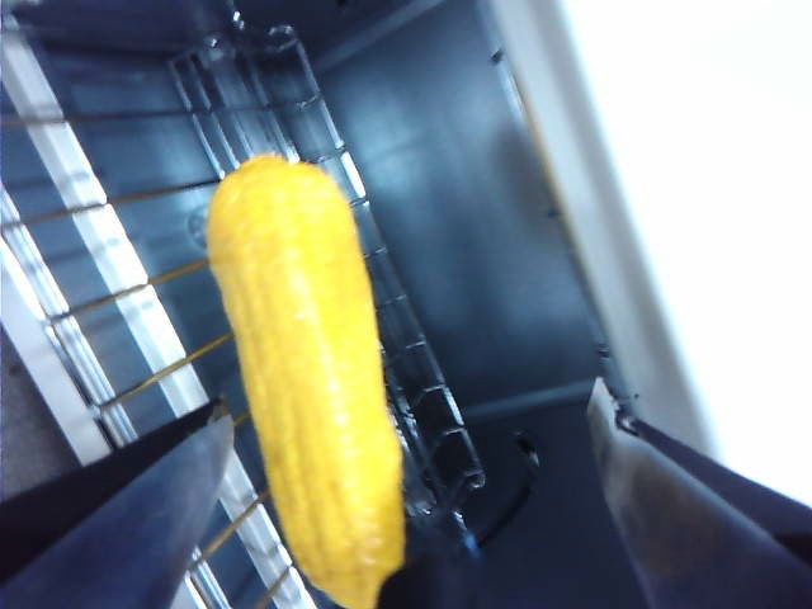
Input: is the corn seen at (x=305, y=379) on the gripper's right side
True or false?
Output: false
